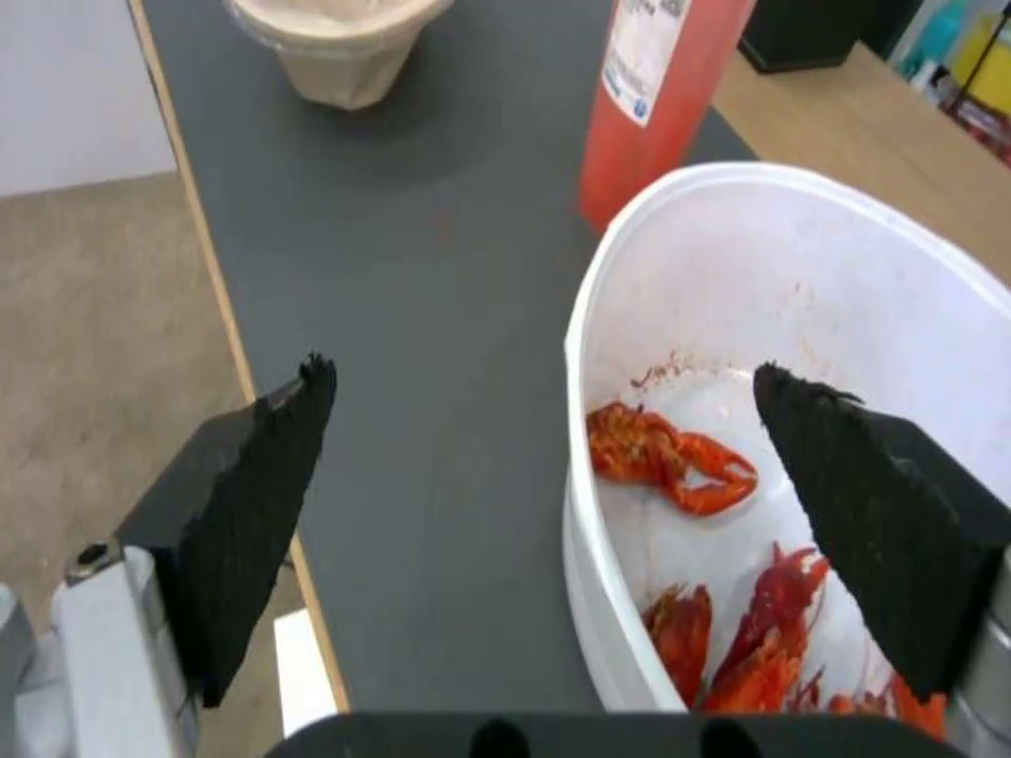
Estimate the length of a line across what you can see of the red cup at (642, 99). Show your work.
Physical size ~ 6.0 cm
Edges: (598, 79), (699, 125)
Size in pixels = sqrt((699 - 598)**2 + (125 - 79)**2) = 111 px
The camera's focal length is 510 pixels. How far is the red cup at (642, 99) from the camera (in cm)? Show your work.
Distance = focal length * physical size / size in pixels = 510 * 6.0 / 111 = 27.6 cm
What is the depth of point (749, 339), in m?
0.278
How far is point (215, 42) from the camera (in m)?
0.366
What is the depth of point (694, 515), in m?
0.252
